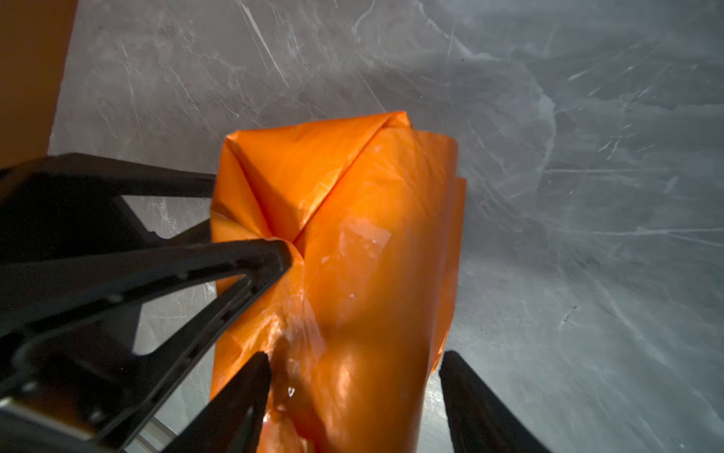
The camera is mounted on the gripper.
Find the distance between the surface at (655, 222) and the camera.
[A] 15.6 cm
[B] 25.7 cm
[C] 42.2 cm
A
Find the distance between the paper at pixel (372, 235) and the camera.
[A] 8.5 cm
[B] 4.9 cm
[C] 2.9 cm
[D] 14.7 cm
A
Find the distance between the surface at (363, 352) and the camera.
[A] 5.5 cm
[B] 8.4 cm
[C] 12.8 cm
B
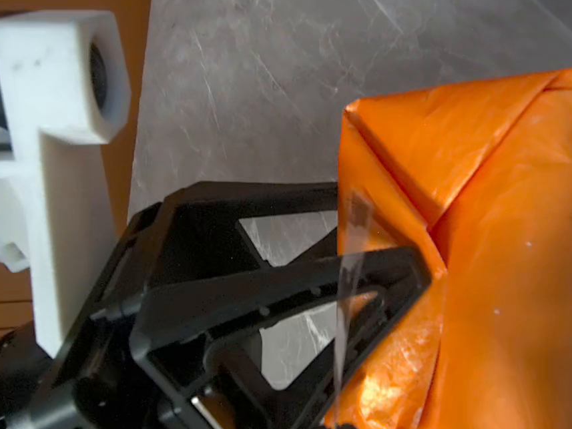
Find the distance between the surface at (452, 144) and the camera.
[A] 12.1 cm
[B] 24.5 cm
A
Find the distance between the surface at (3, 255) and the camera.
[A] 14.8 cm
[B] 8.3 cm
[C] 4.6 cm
A
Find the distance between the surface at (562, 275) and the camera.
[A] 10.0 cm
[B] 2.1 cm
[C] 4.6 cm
A
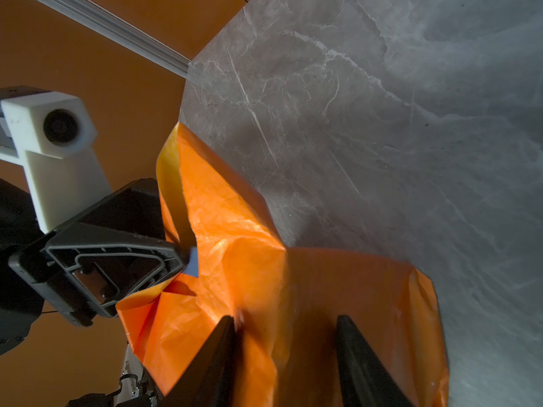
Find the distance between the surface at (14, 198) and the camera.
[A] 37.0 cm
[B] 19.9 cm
B
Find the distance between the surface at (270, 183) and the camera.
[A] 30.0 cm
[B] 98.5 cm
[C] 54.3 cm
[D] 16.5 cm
A
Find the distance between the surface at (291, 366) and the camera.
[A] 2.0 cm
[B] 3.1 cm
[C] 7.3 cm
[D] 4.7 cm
C
